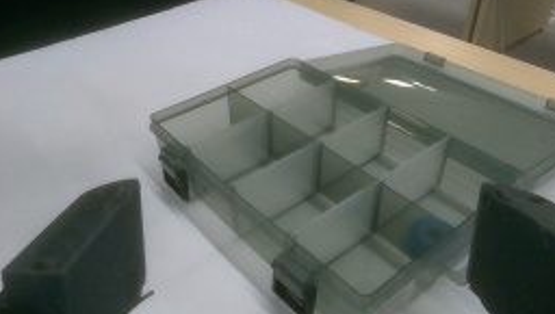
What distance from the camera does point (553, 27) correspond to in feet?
6.810

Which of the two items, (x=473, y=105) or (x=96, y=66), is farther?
(x=96, y=66)

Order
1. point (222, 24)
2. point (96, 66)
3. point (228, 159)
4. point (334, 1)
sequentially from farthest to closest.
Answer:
point (334, 1) > point (222, 24) > point (96, 66) > point (228, 159)

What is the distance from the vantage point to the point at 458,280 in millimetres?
213

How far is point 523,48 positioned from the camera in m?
1.923

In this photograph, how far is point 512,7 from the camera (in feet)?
5.917

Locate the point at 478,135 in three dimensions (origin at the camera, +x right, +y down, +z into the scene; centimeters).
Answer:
(15.0, -1.6, 35.7)

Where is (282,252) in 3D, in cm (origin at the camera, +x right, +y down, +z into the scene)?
(0.2, 4.7, 23.0)

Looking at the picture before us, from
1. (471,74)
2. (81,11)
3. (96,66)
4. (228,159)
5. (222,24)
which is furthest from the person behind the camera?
(81,11)

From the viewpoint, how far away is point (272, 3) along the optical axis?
23.44 inches

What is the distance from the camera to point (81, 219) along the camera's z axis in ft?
0.217

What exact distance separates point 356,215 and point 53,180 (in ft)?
0.706

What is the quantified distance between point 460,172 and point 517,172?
0.035 metres

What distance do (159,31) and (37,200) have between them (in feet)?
0.925

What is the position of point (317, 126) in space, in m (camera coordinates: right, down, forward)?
(0.030, -0.023, 0.359)

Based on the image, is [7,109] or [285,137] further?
[7,109]

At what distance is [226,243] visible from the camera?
278 mm

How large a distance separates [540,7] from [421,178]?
2024 mm

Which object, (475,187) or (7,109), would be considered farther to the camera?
(7,109)

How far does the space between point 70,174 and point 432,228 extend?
0.248m

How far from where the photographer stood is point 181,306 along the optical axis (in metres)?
0.243

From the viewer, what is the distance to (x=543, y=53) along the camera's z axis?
6.187 ft

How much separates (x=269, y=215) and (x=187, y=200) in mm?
55
